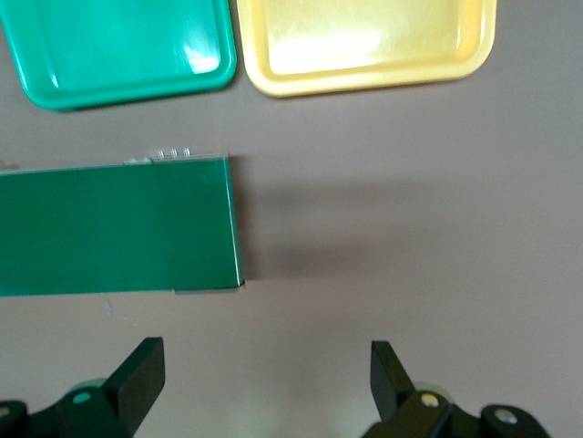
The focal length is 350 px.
In a straight line, is the green tray @ 137,227 within 20 centimeters of where the gripper's fingertips are? Reply YES or NO.
Answer: NO
Compared with the green tray @ 137,227, which side is the yellow tray @ 304,46 on in the image, left or right?
Answer: right
Direction in the image for moving the green tray @ 137,227 to the yellow tray @ 304,46? Answer up or down.
Answer: up
Would 54 centimeters of travel straight ahead put the fingertips short of the yellow tray @ 304,46? Reply YES or NO.
Answer: NO
